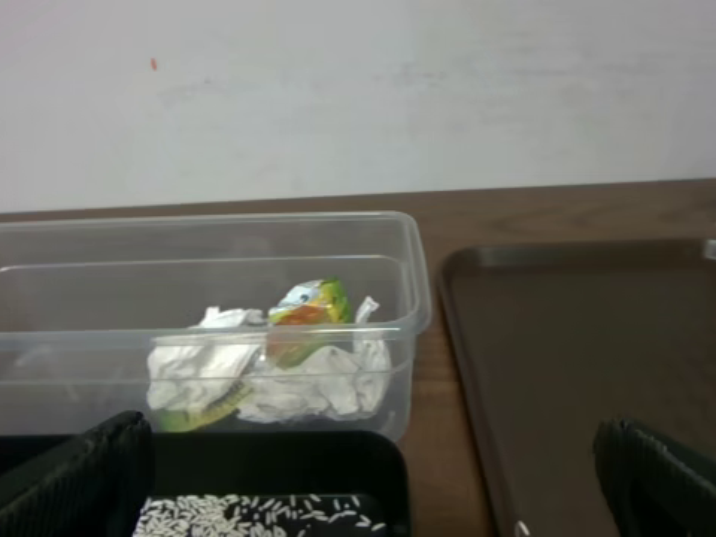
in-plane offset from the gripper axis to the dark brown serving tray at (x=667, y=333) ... Right by 22.2 centimeters; down by 13.3 centimeters.
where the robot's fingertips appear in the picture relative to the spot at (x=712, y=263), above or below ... Below.
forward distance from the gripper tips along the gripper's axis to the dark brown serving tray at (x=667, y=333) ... 23.7 centimeters.
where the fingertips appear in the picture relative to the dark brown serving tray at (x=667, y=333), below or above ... Below.
